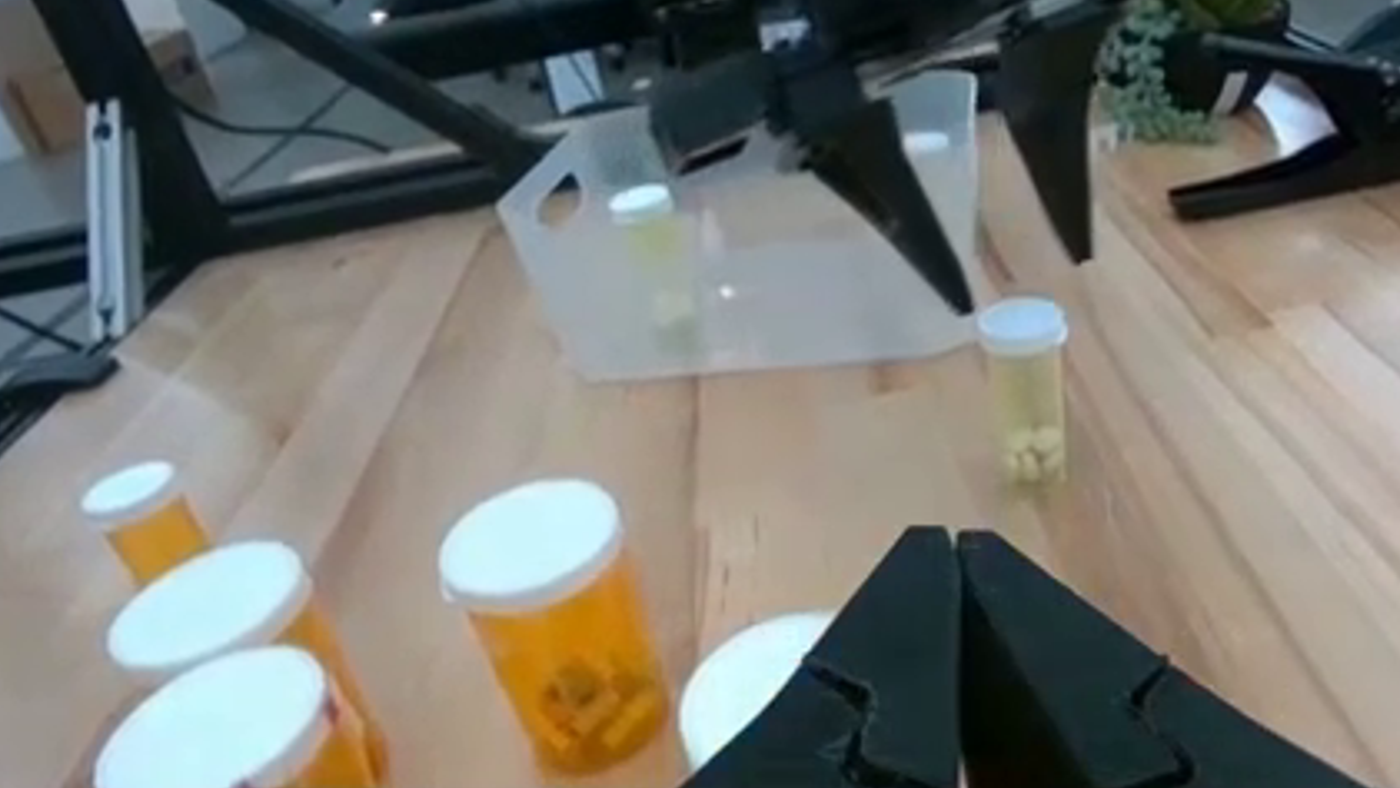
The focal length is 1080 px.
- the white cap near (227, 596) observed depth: 0.262m
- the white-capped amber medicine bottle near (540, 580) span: 0.077m
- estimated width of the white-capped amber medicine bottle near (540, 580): 0.040m
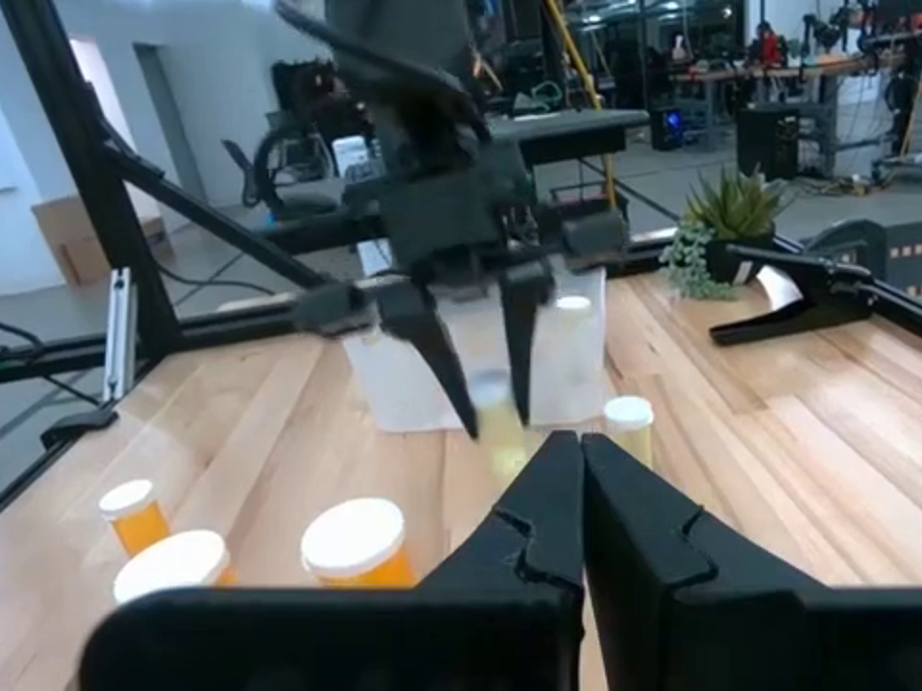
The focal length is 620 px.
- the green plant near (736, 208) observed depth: 0.625m
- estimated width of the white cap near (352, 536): 0.044m
